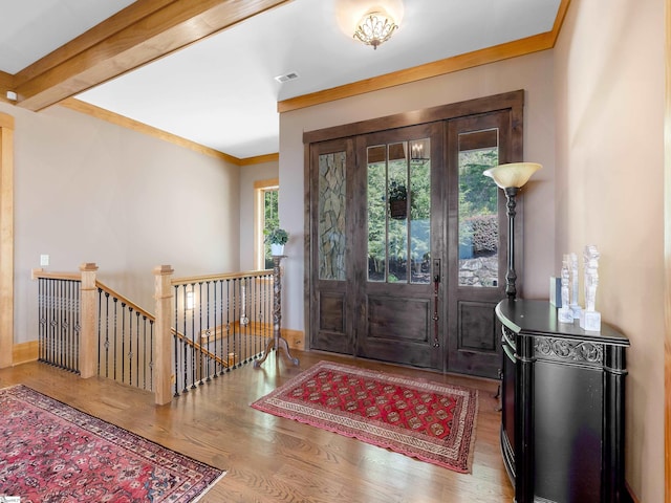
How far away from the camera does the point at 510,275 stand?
97.3 inches

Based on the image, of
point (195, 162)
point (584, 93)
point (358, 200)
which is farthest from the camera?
point (195, 162)

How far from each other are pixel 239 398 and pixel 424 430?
4.89 ft

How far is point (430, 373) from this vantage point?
320 cm

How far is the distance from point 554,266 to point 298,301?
275 centimetres

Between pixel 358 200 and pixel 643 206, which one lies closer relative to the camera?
pixel 643 206

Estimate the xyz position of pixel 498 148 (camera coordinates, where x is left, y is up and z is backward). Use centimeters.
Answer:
(-155, 98, -302)

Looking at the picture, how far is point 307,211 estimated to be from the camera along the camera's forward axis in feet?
12.9

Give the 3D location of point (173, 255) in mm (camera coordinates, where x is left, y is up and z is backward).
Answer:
(2663, -60, -5219)

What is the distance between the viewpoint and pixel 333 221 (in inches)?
150

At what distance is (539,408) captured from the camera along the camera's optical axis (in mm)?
1425

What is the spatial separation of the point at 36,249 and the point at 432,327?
175 inches

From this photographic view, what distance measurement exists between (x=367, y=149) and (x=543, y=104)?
1698 mm

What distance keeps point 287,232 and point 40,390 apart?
110 inches

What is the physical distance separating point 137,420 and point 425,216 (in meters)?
3.02

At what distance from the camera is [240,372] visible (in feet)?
10.6

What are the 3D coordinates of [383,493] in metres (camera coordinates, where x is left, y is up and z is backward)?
(-0.24, -1.24, -1.63)

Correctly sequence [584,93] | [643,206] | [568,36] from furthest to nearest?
[568,36] → [584,93] → [643,206]

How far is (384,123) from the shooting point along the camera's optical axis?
11.5 feet

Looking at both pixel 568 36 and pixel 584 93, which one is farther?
pixel 568 36

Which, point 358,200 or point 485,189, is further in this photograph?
point 358,200

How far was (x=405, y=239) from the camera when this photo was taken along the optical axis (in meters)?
3.40

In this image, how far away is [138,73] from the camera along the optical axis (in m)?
3.33
